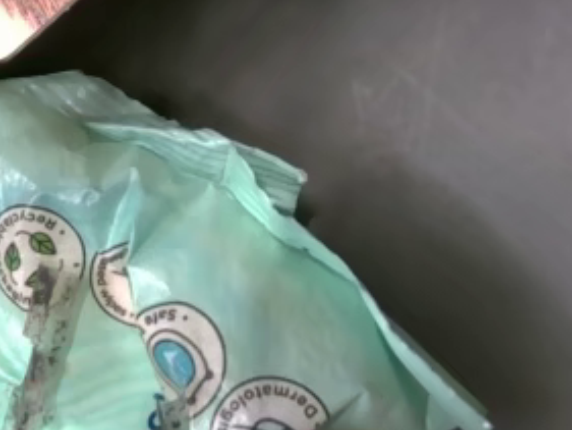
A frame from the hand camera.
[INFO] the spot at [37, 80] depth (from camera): 10.6 centimeters
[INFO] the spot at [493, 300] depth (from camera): 10.7 centimeters
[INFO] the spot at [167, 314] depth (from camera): 8.4 centimeters
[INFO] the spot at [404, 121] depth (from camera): 10.7 centimeters
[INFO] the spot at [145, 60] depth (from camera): 11.2 centimeters
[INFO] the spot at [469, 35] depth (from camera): 10.5 centimeters
